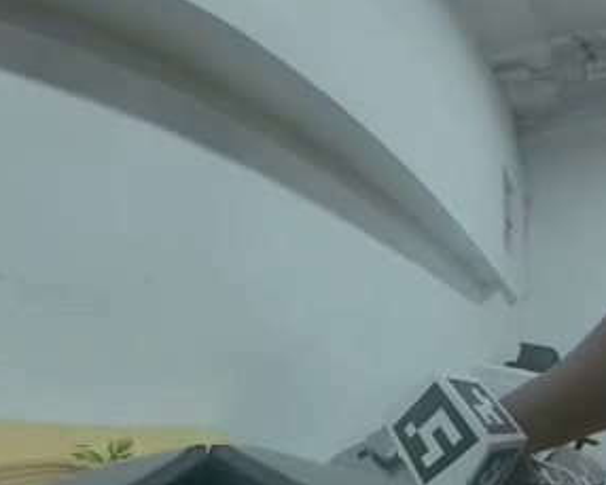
Depth ordering question: the point at (x=143, y=128) in front of the point at (x=382, y=384) relative to the camera?
yes
What is the distance between the point at (x=185, y=90) and the point at (x=393, y=62), measured point to point?
About 26.0 in apart.
Looking at this photo, what's the depth of the point at (x=393, y=62)?
About 38.4 in.
Tell me which of the point at (x=384, y=217) and the point at (x=185, y=90) is more distant from the lens.
The point at (x=384, y=217) lies farther out.
Find the depth of the point at (x=363, y=375).
Roughly 45.1 in from the viewpoint.
